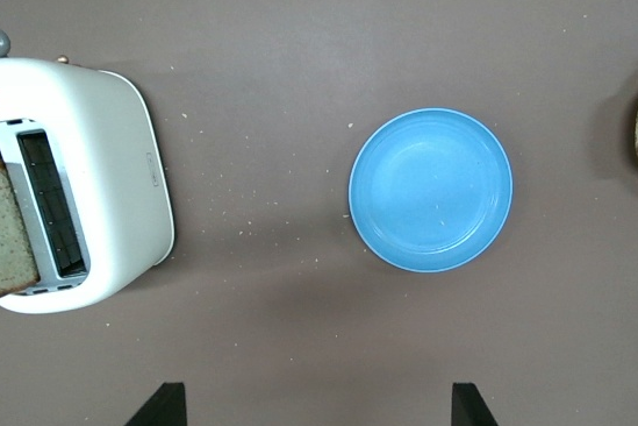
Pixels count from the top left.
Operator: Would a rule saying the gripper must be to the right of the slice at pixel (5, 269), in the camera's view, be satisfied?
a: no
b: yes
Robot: b
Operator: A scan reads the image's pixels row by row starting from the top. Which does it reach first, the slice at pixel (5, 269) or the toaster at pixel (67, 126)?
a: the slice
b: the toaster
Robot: b
